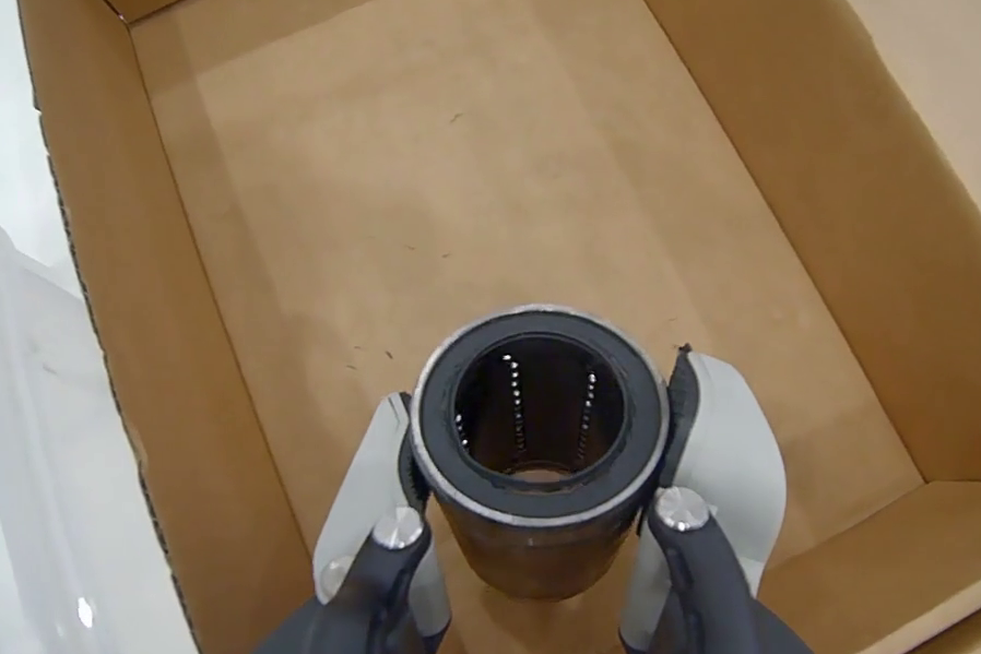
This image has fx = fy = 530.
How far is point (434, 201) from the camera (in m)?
0.195
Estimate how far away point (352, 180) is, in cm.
19.6
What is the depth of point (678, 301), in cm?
18.8
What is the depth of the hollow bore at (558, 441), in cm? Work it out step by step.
Physical size ~ 5.0 cm
Opposite edges: (440, 502), (664, 388)
Size in the image = sqrt((664 - 440)**2 + (502 - 388)**2) = 251 px
Distance = focal length * physical size / size in the image = 530 * 5.0 / 251 = 10.6 cm
